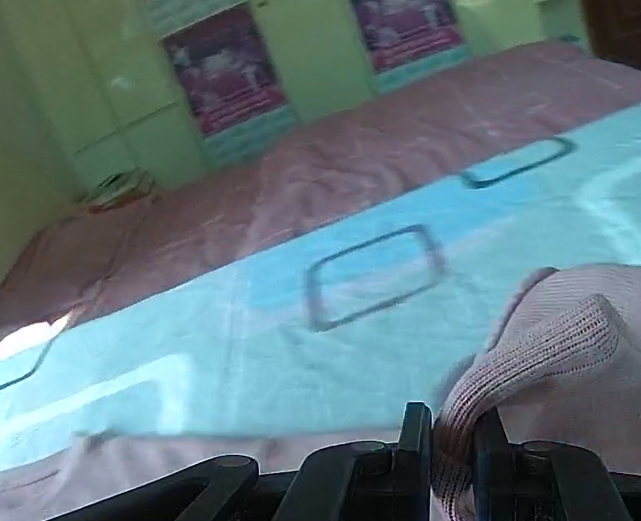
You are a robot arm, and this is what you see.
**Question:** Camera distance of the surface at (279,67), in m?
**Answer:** The surface at (279,67) sits about 2.316 meters away.

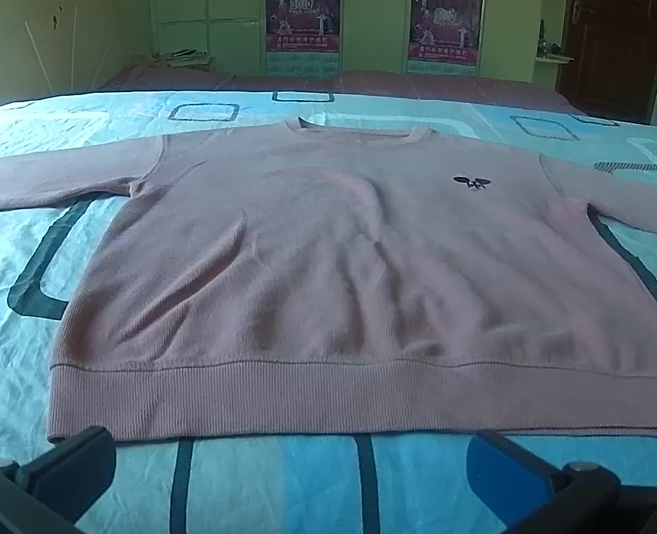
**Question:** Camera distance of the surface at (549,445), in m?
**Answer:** The surface at (549,445) sits about 0.295 meters away.

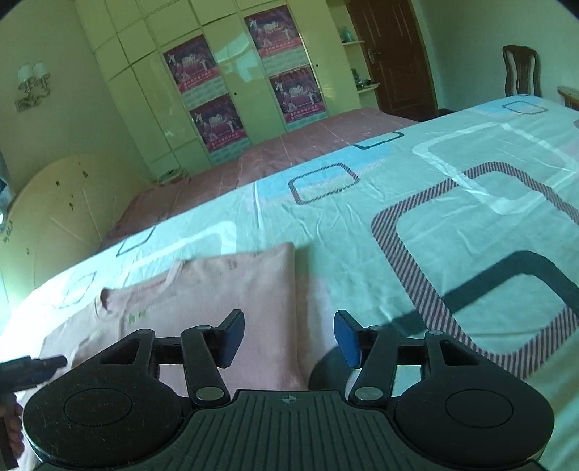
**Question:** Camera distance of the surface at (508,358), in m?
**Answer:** The surface at (508,358) sits about 0.132 meters away.

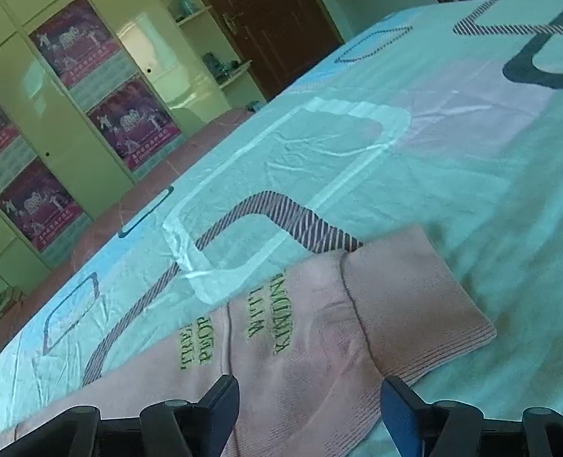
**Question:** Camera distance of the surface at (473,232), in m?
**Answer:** The surface at (473,232) sits about 0.196 meters away.

